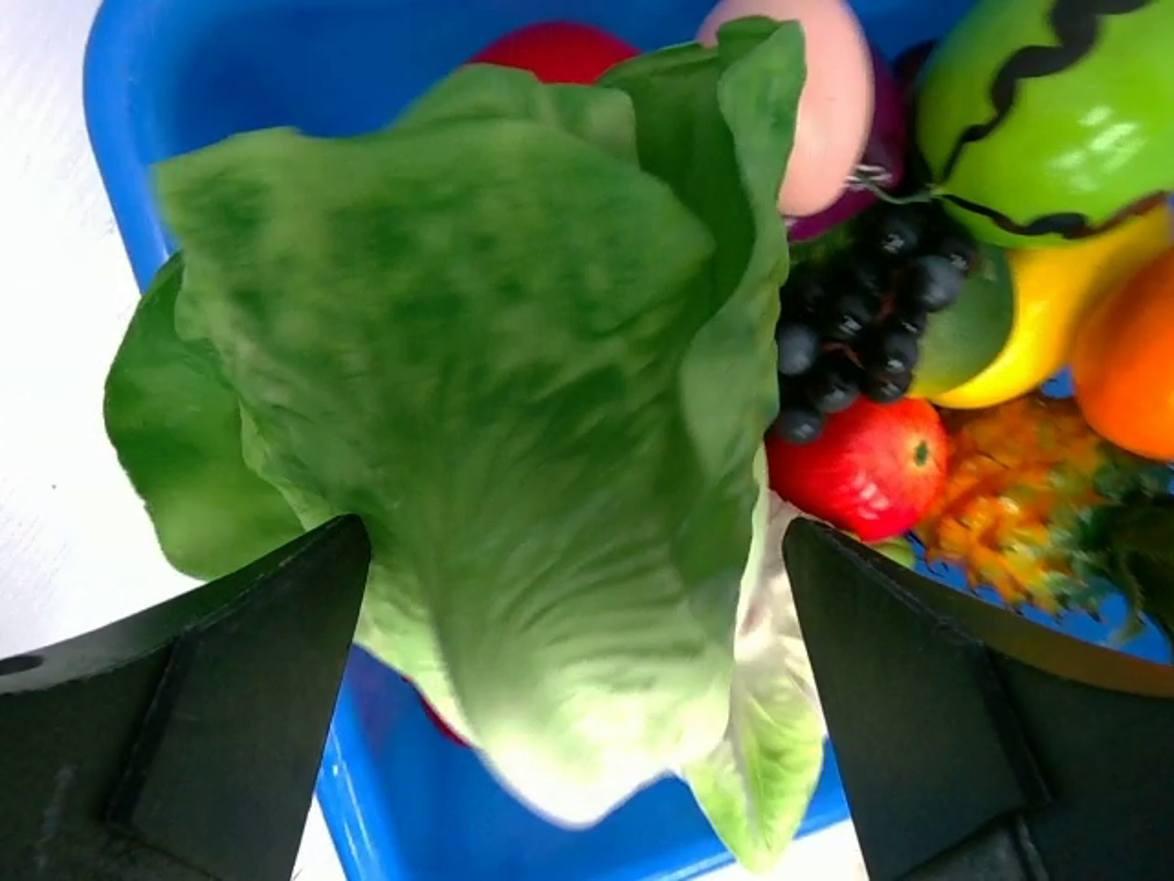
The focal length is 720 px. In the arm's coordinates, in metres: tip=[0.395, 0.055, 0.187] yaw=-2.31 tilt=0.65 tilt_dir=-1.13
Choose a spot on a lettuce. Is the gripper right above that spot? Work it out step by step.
Lettuce: pixel (498, 368)
Where the gripper would land: (580, 539)
Error right in the image ~ -0.019 m
Error up in the image ~ 0.038 m
Image right, in the arm's axes = (cos(yaw), sin(yaw)) = (cos(-2.31), sin(-2.31)) = (-0.674, -0.739)
Image up, in the arm's axes = (-sin(yaw), cos(yaw)) = (0.739, -0.674)
Move = error right * image right + error up * image up = -0.019 * (-0.674, -0.739) + 0.038 * (0.739, -0.674) = (0.041, -0.012) m
New position = tip + move = (0.395, 0.055) + (0.041, -0.012) = (0.436, 0.043) m
Length of the move = sqrt(0.041**2 + (-0.012)**2) = 0.043 m
Lined up (within 0.02 m)? 0.043 >= 0.02, so no
